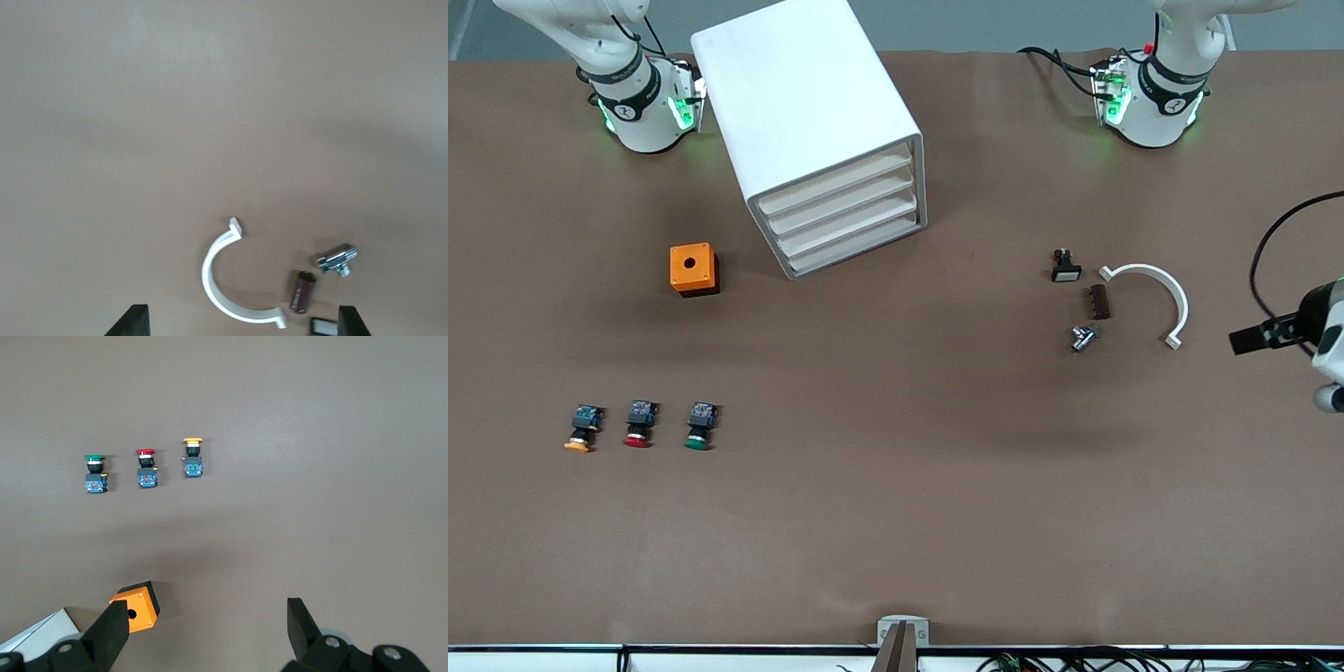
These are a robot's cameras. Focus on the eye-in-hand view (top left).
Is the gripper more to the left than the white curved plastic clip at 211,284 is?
no
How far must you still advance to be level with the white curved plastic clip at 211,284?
33.6 centimeters
